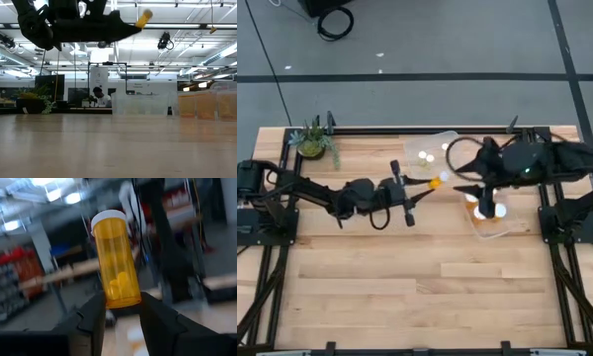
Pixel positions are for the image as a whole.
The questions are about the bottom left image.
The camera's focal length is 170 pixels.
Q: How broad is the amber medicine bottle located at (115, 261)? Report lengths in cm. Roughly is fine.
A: 2 centimeters
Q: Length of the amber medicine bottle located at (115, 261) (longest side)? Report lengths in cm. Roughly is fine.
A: 6 centimeters
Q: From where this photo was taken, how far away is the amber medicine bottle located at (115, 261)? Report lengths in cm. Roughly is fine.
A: 10 centimeters
